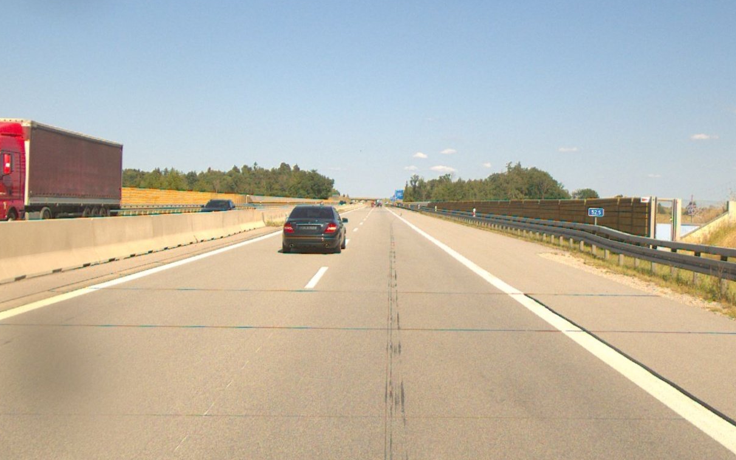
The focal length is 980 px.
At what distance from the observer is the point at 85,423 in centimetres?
677

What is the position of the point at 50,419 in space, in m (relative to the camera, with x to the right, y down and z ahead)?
(-2.20, 1.25, 6.94)

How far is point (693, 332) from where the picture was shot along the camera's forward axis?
38.7ft

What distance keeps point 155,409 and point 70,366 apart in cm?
218

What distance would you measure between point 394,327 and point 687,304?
5.48 meters

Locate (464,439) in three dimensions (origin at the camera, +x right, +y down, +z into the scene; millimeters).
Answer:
(619, 1279, 6302)

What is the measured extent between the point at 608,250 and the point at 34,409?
1010 inches

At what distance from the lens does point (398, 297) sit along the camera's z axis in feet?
51.4

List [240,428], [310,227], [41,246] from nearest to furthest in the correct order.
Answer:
[240,428], [41,246], [310,227]

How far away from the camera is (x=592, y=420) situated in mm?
6922

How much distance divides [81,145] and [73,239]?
2240 centimetres

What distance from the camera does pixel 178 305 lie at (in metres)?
14.2

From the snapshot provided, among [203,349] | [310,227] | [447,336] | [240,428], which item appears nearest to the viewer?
[240,428]

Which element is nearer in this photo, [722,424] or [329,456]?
[329,456]

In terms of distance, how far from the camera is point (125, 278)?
1893cm

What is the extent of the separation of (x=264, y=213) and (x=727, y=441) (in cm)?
5213

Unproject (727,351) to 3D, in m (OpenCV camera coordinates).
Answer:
(3.81, 1.23, 10.28)

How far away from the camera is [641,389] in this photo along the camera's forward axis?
8057mm

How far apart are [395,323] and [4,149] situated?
26573 mm

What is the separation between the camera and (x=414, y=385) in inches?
329

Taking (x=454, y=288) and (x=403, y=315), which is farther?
(x=454, y=288)

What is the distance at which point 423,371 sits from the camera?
8.89 metres

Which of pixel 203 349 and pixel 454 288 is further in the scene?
pixel 454 288
